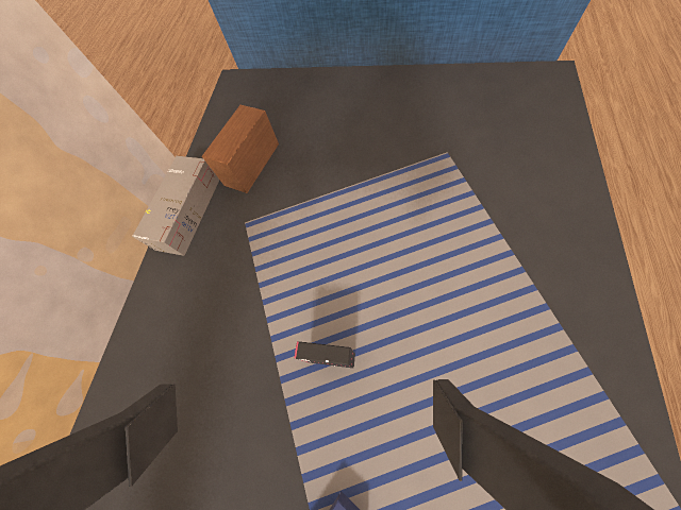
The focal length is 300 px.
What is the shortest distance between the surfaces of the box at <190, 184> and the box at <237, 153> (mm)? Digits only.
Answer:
10
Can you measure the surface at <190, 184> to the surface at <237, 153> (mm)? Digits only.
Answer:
69
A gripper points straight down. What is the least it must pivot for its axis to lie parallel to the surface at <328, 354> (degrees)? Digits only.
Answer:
90
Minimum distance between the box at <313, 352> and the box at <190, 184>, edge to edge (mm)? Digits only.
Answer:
197
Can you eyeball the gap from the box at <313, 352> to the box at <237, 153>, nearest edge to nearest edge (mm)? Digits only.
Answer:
219
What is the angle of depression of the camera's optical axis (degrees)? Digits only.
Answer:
66
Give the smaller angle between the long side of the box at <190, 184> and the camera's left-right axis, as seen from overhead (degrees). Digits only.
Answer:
77
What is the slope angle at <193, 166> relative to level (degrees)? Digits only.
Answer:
0
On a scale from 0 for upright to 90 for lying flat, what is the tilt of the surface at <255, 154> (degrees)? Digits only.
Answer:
0
